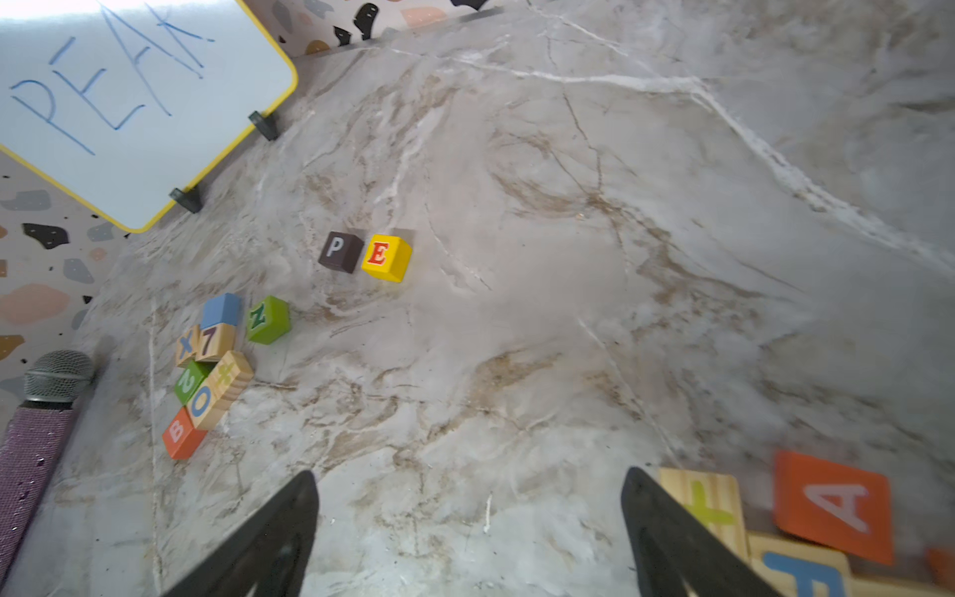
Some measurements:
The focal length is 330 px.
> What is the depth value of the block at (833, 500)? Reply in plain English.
Looking through the camera, the block at (833, 500) is about 131 mm away.
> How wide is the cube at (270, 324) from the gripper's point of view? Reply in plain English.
Width-wise, the cube at (270, 324) comes in at 35 mm.
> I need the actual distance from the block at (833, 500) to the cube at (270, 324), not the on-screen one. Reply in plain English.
A straight line from the block at (833, 500) to the cube at (270, 324) would be 353 mm long.
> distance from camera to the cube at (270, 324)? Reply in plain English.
The cube at (270, 324) is at a depth of 284 mm.
